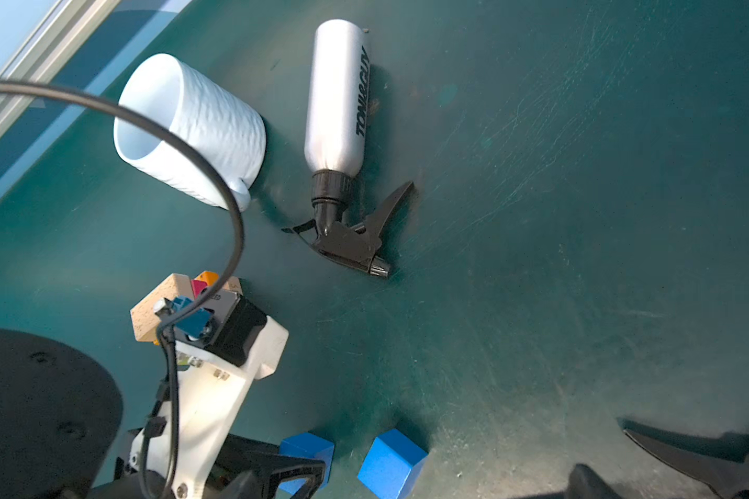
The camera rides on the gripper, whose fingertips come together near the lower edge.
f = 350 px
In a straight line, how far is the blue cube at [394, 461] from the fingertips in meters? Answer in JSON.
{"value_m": 0.137}

